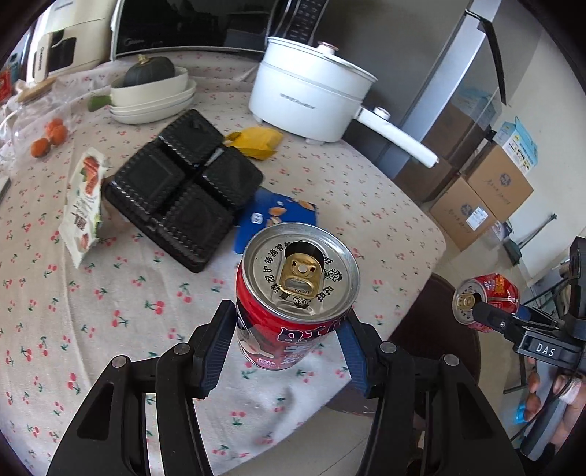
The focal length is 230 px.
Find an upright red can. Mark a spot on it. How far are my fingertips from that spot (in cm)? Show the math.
Where the fingertips would meet: at (286, 305), depth: about 13.1 cm
Upright red can: at (293, 304), depth: about 8.0 cm
Forward = object depth - fingertip depth = 8.0 - 13.1 = -5.1 cm
Right of the fingertips: about 0.3 cm
Down from the fingertips: about -1.4 cm
Distance = sqrt(forward^2 + right^2 + down^2) = sqrt((-5.1)^2 + 0.3^2 + (-1.4)^2) = 5.3 cm
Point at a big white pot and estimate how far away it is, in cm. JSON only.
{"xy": [311, 98], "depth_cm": 32.6}
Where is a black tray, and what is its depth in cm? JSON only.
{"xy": [180, 190], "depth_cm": 15.9}
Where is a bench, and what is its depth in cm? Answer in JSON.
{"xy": [109, 293], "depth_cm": 14.7}
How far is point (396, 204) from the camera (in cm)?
37.0
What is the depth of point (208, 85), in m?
0.417
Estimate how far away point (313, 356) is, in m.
0.163
